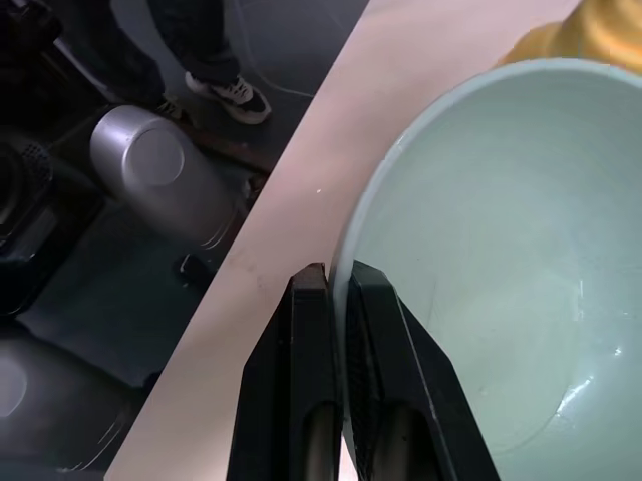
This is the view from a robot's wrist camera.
> How much farther from the viewer is the spot at (238, 75) than the bowl at (483, 199), in mm?
Close to 952 millimetres.
> How much farther from the viewer is the spot at (19, 226) than the spot at (325, 147), in mm?
Close to 69 millimetres.
> How much farther from the viewer is the spot at (478, 299) than the spot at (394, 297), in mm?
Close to 58 millimetres.
> How far back from the lens is the spot at (423, 117), in mm?
Around 81 millimetres.
